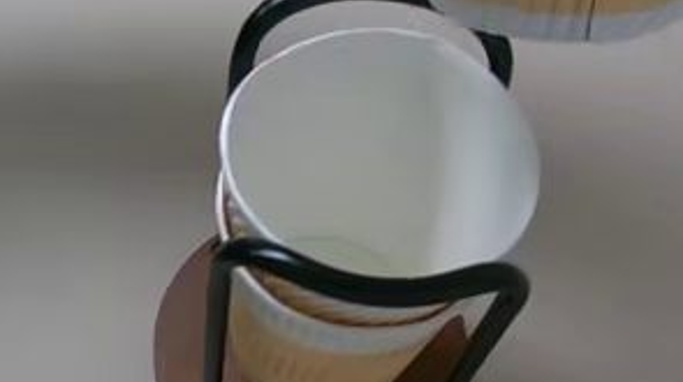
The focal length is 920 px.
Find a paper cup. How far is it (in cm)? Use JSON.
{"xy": [378, 151], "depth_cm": 24.5}
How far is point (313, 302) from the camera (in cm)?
19.9
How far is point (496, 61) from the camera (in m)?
0.241
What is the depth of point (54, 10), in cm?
37.2
